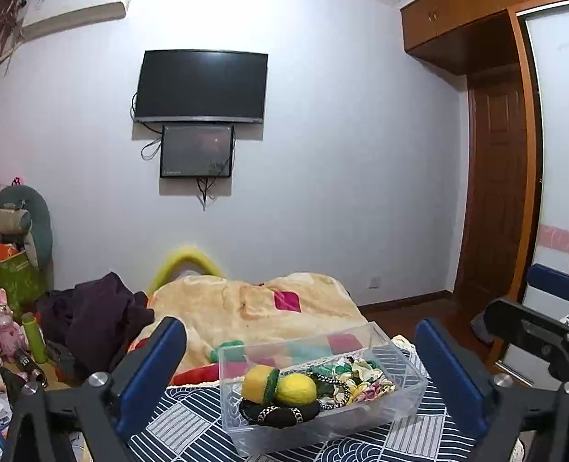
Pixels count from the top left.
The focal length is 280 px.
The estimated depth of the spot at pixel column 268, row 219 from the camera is 1.68 m.
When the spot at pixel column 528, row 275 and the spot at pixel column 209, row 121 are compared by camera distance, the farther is the spot at pixel column 209, row 121.
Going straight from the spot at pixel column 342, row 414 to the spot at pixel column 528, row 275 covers 0.24 m.
